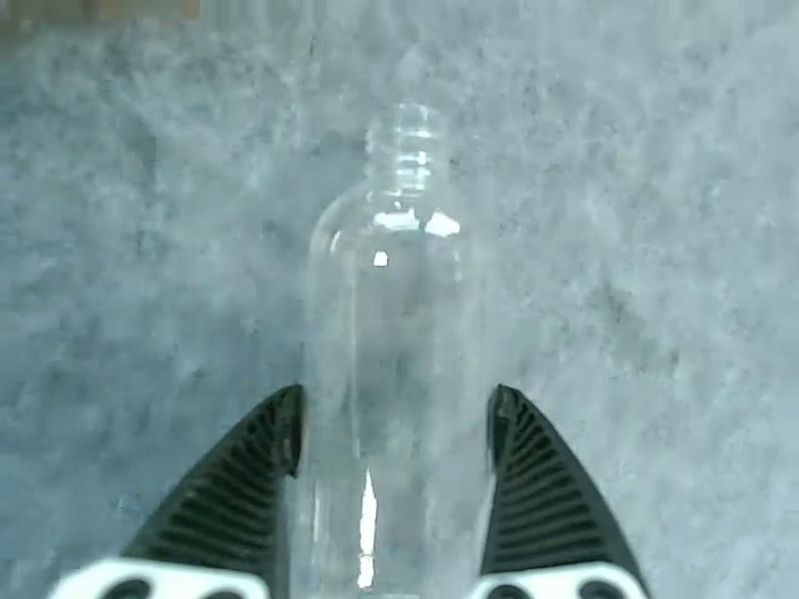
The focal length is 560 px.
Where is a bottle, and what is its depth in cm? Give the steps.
Location: (395, 487)
Endpoints: (306, 348), (478, 359)
Apparent span = √((478 - 306)² + (359 - 348)²) = 172 px
True span ≈ 4.2 cm
Distance = focal length × true span / apparent span = 560 × 4.2 / 172 = 13.7 cm
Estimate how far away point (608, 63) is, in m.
0.166
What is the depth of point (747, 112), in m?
0.171
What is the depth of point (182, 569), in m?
0.076
